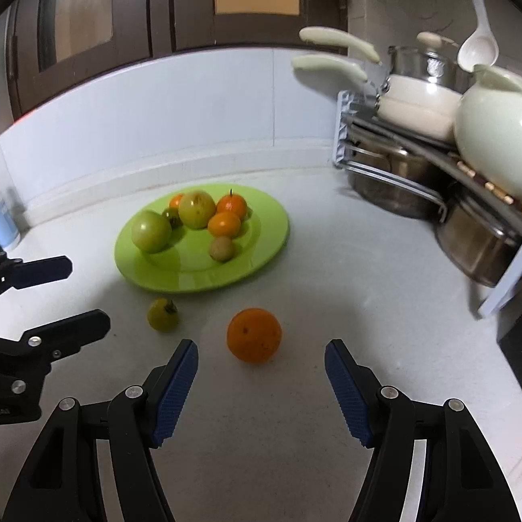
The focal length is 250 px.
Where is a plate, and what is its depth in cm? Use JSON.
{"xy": [185, 267], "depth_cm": 26.1}
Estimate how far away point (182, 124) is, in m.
0.365
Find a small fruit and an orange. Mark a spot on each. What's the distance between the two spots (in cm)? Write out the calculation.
Small fruit: at (162, 318), depth ~ 19.6 cm
Orange: at (254, 334), depth ~ 17.0 cm
Offset across the image ~ 7.9 cm
Depth offset = 19.6 - 17.0 = 2.6 cm
Straight-line distance = sqrt(offset across the image**2 + depth offset**2) = sqrt(7.9**2 + 2.6**2) = 8.3 cm
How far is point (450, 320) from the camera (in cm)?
20.6
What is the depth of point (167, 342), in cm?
20.2
